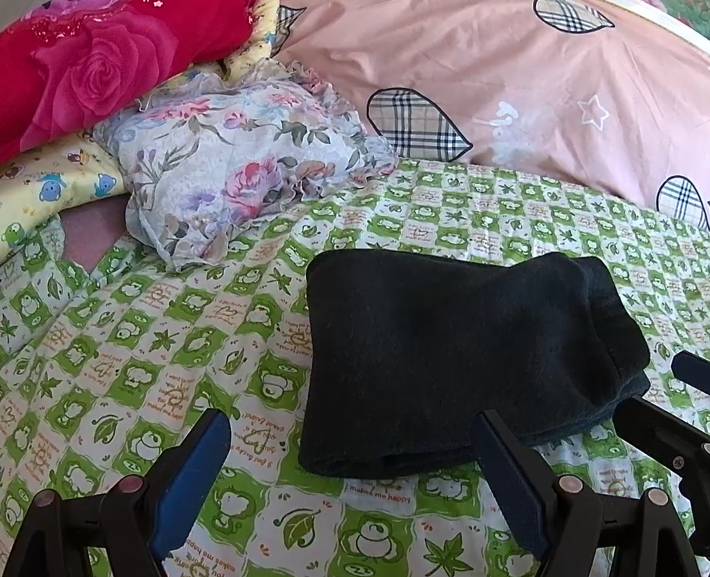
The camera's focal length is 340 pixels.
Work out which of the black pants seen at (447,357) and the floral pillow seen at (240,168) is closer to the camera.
black pants
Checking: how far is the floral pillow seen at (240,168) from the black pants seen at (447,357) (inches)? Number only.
13.3
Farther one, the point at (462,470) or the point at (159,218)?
point at (159,218)
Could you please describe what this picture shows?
Black robotic gripper parts reach in over a bed with a green-and-white patterned sheet, a folded black cloth, and colourful floral and pink bedding behind it.
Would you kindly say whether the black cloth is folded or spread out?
It is folded.
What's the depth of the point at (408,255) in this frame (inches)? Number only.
9.3
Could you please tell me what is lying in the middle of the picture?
A piece of black fabric
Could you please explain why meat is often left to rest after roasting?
Resting helps the meat keep more of its juices when it is sliced.
